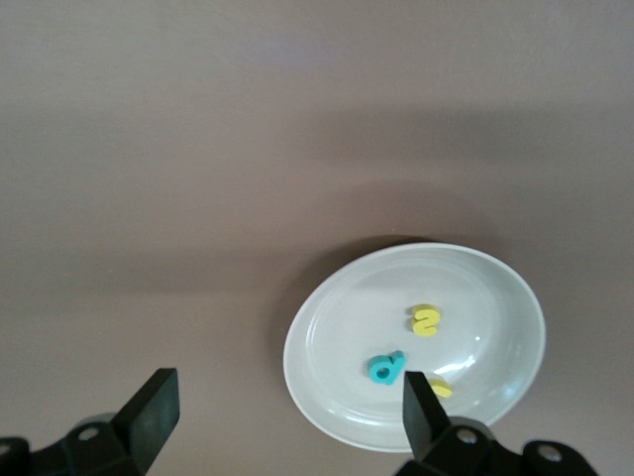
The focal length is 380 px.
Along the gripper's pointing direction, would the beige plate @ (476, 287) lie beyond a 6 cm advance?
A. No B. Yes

B

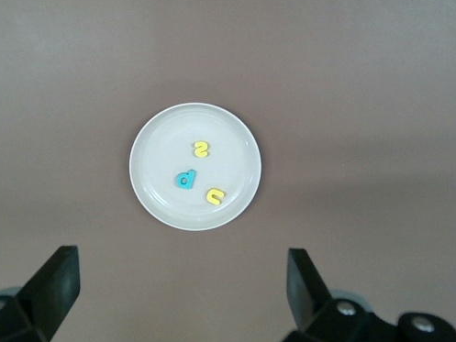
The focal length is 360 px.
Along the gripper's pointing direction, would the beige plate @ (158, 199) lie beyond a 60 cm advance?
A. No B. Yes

A

